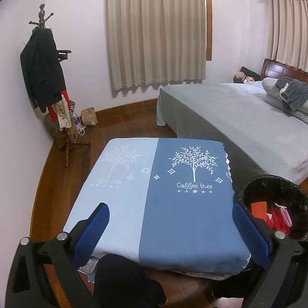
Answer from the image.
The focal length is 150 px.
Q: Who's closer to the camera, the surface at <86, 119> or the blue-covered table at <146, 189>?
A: The blue-covered table at <146, 189>
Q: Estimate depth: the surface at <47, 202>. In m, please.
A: About 1.08 m
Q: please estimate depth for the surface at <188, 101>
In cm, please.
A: About 141 cm
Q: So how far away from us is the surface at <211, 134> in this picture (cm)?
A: About 107 cm
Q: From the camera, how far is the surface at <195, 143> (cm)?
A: About 74 cm
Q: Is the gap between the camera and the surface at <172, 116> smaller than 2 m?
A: Yes
